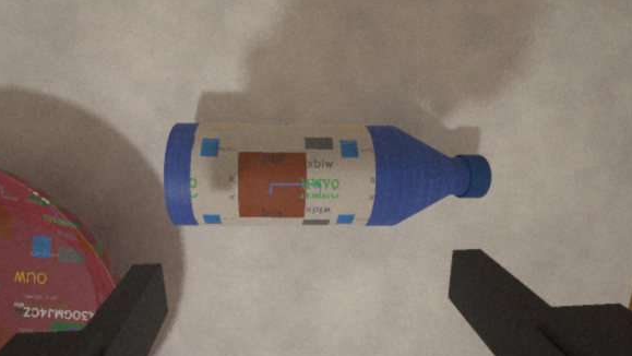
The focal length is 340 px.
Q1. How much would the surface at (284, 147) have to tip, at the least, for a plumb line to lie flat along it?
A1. 55°.

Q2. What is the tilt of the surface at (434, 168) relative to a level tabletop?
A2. 32°.

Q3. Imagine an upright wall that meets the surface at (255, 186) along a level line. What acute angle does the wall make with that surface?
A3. 85°.

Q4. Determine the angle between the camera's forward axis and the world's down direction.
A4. 10°.

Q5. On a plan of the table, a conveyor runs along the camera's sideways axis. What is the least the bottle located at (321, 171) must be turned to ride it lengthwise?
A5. 1°.

